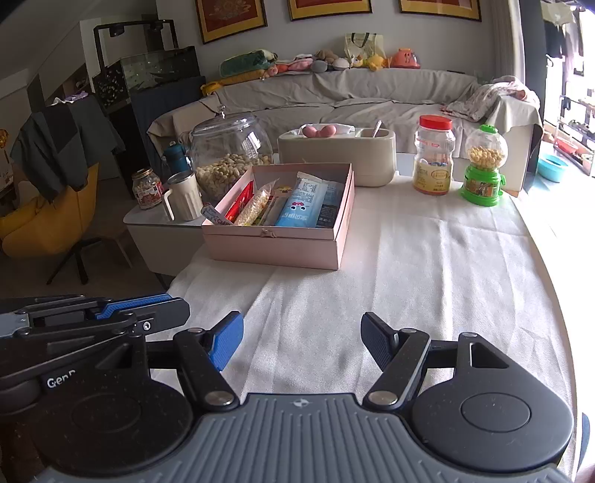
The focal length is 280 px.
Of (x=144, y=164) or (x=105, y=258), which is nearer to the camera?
(x=105, y=258)

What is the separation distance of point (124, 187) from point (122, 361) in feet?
9.96

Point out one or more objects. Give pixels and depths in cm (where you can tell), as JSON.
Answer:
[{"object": "big glass jar", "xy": [227, 156]}, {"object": "pink open box", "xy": [275, 251], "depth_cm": 37.6}, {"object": "beige holder", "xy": [335, 156], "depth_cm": 50.5}, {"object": "mug", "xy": [182, 197], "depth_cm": 75.9}, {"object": "green candy dispenser", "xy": [483, 167], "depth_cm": 41.7}, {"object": "red-lidded jar", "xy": [434, 156], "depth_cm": 44.8}]

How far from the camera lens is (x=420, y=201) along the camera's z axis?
1.561ft

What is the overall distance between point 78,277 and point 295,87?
6.945ft

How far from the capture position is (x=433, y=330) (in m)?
0.27

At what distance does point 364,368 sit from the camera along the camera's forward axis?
25.3cm

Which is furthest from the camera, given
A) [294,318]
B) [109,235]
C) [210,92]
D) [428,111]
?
[210,92]

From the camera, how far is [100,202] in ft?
7.35

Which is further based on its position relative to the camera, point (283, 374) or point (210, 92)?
point (210, 92)

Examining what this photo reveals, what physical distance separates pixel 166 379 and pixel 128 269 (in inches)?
54.07

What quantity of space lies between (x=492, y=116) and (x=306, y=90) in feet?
4.58

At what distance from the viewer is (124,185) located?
8.126 ft

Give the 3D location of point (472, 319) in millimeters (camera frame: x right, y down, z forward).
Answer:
(197, 80, 270)

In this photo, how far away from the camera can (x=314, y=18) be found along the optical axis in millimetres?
1702

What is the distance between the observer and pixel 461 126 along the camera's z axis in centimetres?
126.9

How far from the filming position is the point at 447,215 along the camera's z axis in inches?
16.92

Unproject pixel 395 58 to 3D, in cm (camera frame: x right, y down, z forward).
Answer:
(72.5, -148.3, 166.8)
